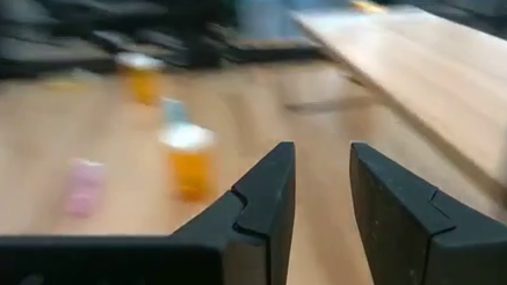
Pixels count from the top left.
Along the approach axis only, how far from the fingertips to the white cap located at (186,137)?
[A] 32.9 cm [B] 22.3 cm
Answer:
[B] 22.3 cm
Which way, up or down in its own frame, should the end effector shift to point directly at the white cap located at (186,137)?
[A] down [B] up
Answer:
[A] down
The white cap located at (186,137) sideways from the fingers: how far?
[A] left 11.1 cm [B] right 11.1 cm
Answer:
[A] left 11.1 cm
